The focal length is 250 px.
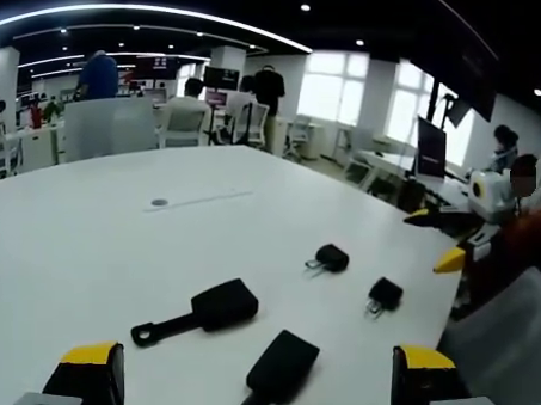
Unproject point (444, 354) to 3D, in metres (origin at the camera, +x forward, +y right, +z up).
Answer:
(0.271, 0.278, -0.224)

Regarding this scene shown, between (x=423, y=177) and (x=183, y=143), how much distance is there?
2277mm

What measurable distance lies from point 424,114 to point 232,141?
3276mm

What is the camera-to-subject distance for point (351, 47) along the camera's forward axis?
13.612 feet

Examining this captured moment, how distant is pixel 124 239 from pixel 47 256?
15.7 centimetres

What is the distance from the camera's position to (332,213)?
2.172 feet

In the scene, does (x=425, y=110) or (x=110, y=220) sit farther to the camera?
(x=425, y=110)

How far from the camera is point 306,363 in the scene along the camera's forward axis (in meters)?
0.211

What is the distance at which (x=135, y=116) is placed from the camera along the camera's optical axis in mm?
1007

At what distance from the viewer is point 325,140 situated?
16.118ft

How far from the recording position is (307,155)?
4.880 meters

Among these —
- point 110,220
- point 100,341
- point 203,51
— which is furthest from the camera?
point 203,51

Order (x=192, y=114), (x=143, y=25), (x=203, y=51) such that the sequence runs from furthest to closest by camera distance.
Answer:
(x=203, y=51) > (x=143, y=25) > (x=192, y=114)

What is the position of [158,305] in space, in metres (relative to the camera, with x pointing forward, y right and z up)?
(0.284, -0.145, -0.131)

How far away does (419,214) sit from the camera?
36.7cm

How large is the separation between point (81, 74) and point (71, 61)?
4.216m

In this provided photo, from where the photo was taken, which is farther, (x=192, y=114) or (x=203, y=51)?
(x=203, y=51)

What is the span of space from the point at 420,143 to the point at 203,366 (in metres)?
0.952

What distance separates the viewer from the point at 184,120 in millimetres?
2382

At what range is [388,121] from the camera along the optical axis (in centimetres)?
408.2

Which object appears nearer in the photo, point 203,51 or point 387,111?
point 387,111

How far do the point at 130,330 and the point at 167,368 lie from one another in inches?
2.52

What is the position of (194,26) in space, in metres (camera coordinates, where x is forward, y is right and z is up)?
(4.050, -1.452, 3.598)
